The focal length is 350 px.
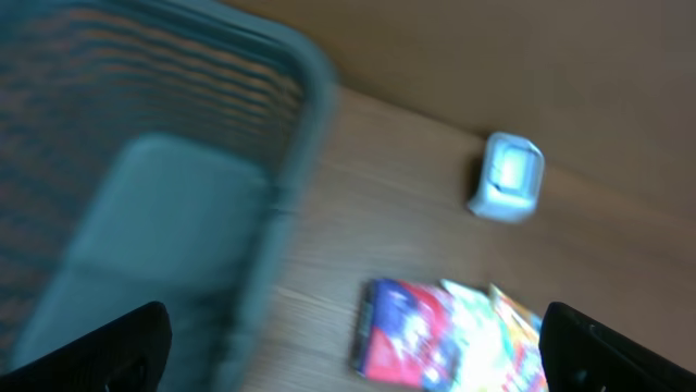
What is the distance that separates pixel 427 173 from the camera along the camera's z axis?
0.641 m

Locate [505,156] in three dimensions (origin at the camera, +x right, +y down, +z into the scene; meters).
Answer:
(0.257, -0.067, 0.584)

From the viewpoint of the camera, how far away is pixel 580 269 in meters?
0.644

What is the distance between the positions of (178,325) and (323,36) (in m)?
0.479

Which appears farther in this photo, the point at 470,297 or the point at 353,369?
the point at 470,297

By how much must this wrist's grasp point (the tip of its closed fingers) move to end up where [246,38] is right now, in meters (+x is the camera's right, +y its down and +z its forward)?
(-0.094, -0.178, 0.226)

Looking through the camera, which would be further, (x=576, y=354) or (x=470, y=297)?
(x=470, y=297)

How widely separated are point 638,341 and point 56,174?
3.051 feet

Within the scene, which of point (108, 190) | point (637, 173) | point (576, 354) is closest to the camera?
point (576, 354)

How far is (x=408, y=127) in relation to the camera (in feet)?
2.180

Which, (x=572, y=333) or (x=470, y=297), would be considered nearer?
(x=572, y=333)

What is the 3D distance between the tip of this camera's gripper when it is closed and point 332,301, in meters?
0.453

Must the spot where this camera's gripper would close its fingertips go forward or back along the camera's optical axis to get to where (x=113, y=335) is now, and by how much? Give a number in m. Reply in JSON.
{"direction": "back", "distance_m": 0.020}

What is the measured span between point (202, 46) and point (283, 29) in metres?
0.092

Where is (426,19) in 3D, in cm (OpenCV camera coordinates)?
(10.9, -25.1, 49.6)

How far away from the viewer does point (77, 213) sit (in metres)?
0.457

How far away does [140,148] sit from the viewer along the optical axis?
0.516 meters

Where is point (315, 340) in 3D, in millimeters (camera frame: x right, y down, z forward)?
(-49, 206, 508)

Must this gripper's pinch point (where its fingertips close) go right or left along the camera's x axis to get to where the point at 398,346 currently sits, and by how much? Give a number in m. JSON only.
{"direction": "right", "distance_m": 0.066}

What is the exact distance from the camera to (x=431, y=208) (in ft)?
2.029

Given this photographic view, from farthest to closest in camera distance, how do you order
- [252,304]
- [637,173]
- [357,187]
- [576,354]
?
[637,173], [357,187], [252,304], [576,354]

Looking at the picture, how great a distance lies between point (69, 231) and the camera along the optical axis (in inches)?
17.71

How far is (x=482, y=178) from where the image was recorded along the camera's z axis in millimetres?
590

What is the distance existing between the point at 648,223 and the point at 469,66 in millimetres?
523

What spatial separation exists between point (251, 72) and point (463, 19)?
307 mm

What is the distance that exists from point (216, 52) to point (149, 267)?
0.297 m

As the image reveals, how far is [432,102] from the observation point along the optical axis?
64.9 cm
